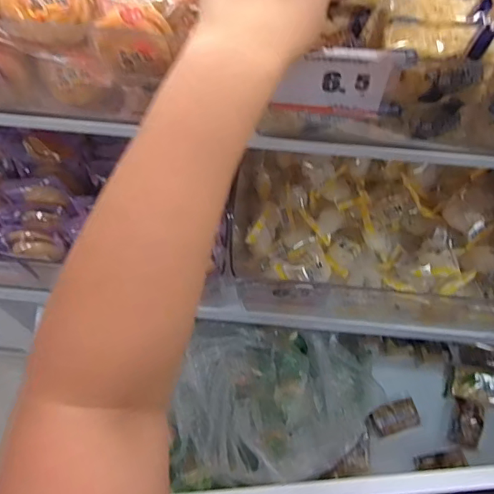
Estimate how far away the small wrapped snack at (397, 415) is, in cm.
85.5
